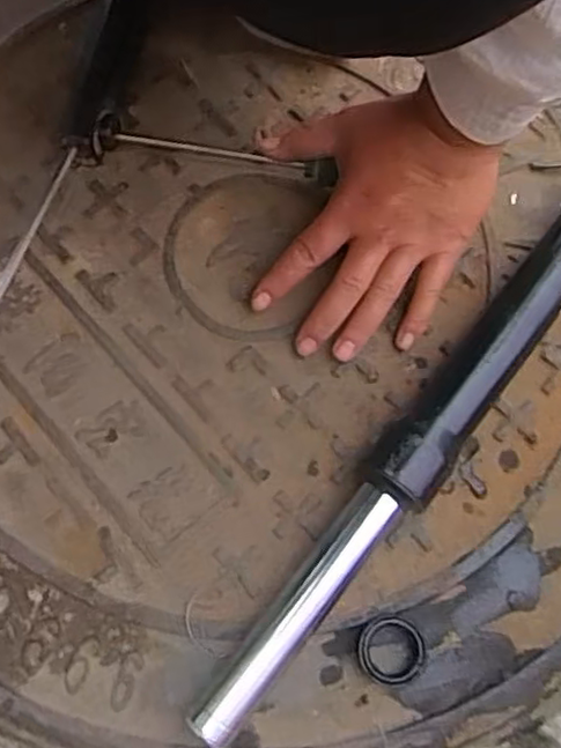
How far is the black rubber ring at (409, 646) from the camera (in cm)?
40.8
